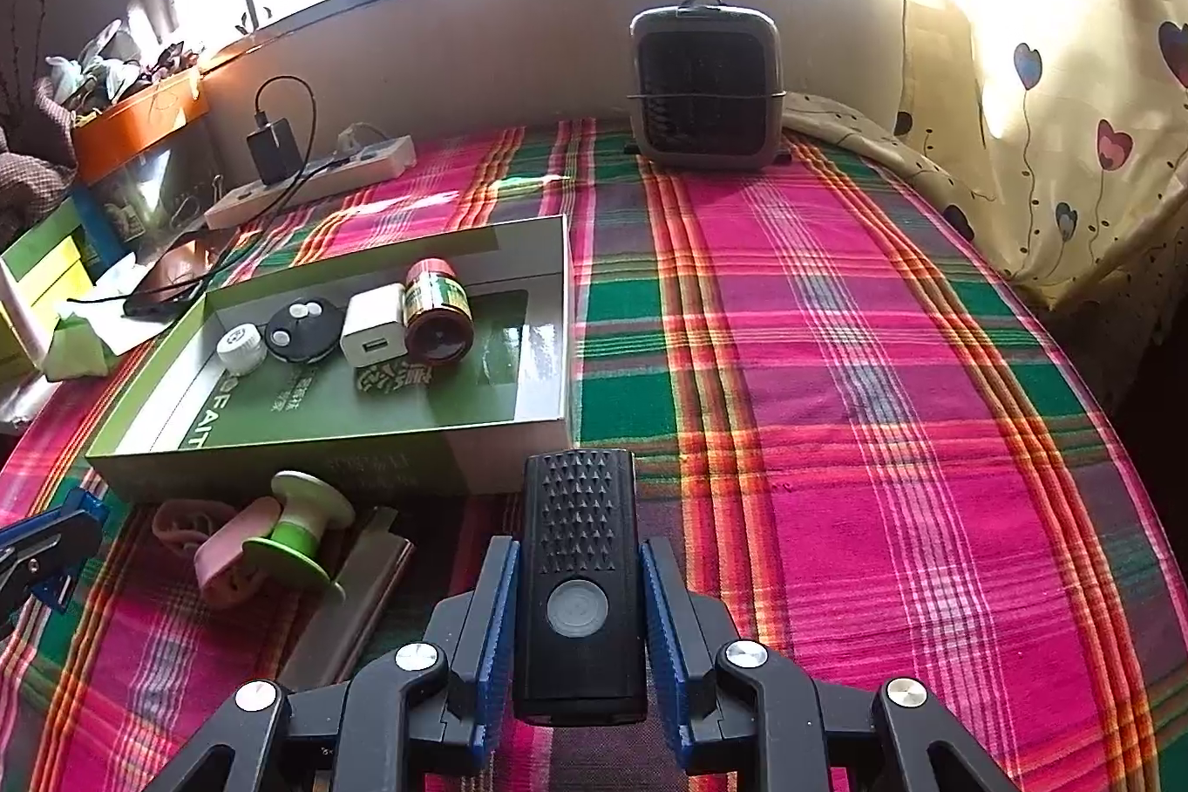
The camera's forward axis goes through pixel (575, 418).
Q1. Measured from the camera, what are the coordinates of the round button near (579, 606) along x right, y up, z backward? Please use cm.
A1. (0.1, -3.7, -10.0)

